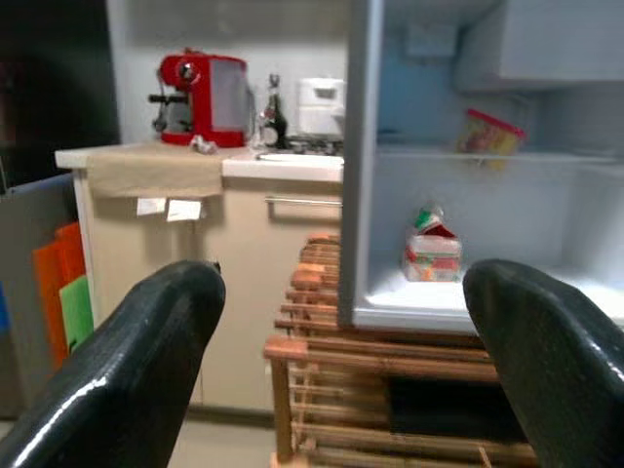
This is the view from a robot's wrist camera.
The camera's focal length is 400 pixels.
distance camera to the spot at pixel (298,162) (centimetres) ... 92.2
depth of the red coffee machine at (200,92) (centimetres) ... 120.4
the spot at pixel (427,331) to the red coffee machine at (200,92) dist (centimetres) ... 101.8
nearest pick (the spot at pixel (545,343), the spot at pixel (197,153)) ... spot at pixel (545,343)
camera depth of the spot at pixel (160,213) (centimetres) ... 95.2
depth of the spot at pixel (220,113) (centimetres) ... 123.0
